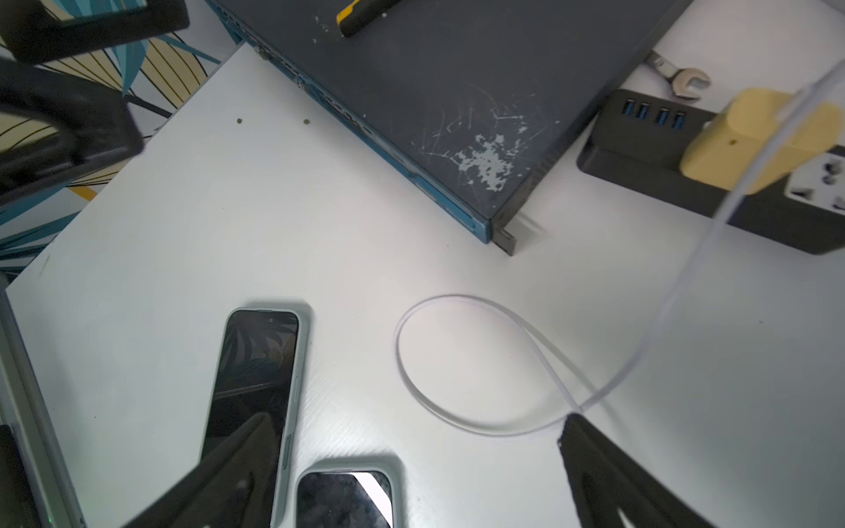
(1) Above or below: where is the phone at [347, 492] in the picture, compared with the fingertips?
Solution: below
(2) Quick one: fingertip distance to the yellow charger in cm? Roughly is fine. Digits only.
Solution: 21
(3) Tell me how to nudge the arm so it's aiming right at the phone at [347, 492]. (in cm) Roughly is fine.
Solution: left 5; down 13
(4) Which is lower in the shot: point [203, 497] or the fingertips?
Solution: point [203, 497]
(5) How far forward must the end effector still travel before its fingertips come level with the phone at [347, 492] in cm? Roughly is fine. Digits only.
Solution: 5
